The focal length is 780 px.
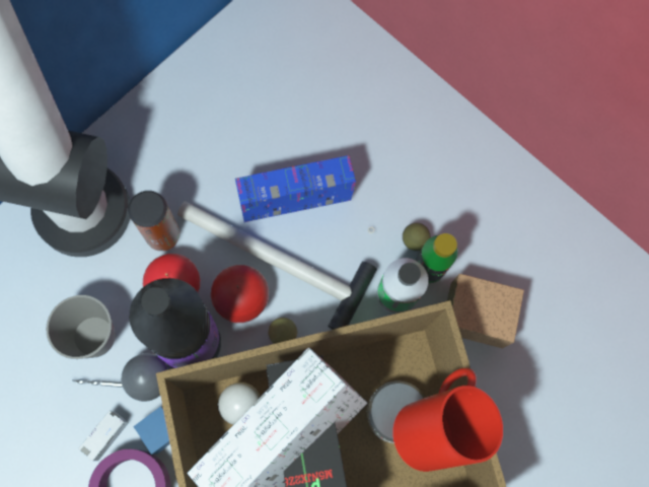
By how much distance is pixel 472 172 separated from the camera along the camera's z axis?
123.1cm

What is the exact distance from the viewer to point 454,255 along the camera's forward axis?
3.558ft

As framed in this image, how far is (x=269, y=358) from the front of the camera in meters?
1.029

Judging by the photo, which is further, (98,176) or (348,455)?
(348,455)

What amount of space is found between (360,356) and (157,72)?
0.557 metres

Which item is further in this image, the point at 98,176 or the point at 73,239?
the point at 73,239

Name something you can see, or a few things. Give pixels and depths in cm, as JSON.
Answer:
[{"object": "mug", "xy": [460, 422], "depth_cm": 98.4}, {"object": "box", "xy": [280, 427], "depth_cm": 87.1}, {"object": "cup", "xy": [80, 328], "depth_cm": 113.9}, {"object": "ball", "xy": [415, 235], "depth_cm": 115.6}]

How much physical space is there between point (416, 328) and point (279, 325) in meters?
0.194

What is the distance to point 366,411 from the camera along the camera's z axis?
1.124 m

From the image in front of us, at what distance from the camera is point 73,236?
3.750ft

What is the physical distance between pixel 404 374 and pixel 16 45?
2.237ft

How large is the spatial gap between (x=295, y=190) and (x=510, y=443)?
474mm

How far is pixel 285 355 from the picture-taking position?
1.041 metres

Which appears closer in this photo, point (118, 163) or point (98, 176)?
point (98, 176)

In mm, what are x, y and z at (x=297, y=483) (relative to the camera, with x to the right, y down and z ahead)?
(-32, 283, 924)

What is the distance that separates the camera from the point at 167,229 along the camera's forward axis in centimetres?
110.1

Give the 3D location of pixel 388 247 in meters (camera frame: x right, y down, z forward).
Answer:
(0.098, 0.005, 1.194)

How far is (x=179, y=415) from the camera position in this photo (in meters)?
1.027
